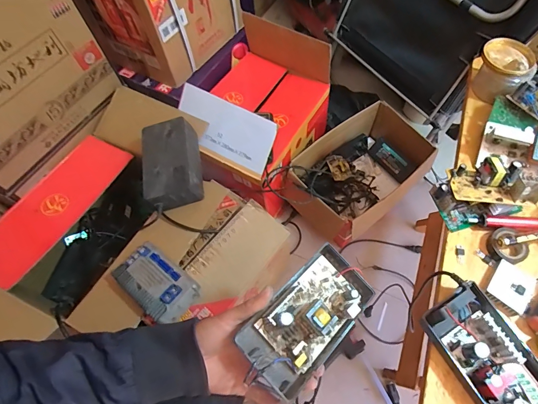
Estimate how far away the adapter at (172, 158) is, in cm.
75.4
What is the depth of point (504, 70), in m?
0.550
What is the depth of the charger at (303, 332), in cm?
41.3
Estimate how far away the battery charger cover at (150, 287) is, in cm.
62.8
